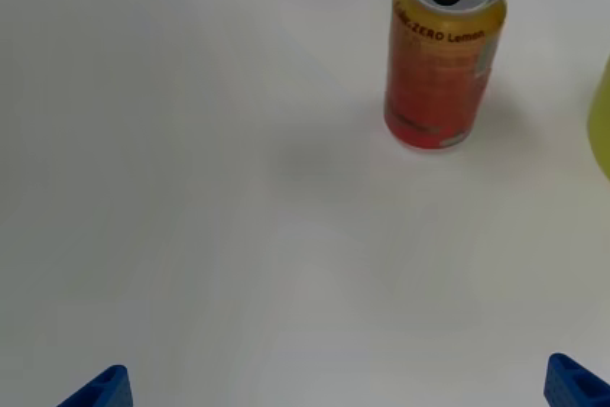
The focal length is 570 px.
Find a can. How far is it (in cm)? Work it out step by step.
Position in the image: (447, 22)
Endpoints: (390, 44), (493, 52)
Size in pixels = √((493 − 390)² + (52 − 44)²) = 103 px
True size ≈ 5.9 cm
Depth = focal length × true size / size in pixels = 570 × 5.9 / 103 = 32.7 cm
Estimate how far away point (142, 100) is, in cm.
42.3
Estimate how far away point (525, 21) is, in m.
0.477
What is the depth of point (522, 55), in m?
0.457
